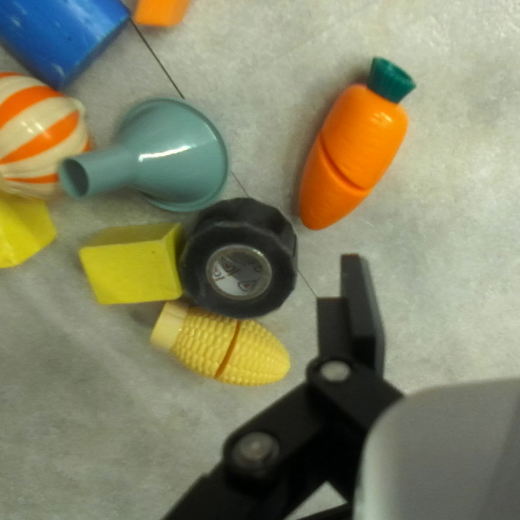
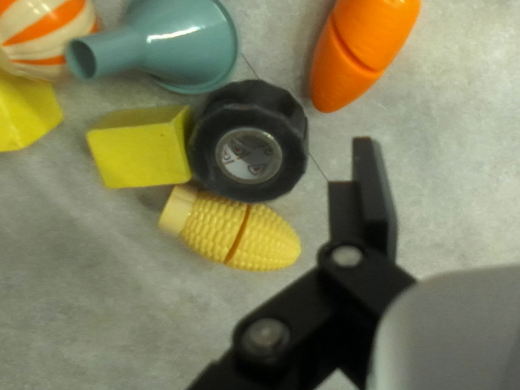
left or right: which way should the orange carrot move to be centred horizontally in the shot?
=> left
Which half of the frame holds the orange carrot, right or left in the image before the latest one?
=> right
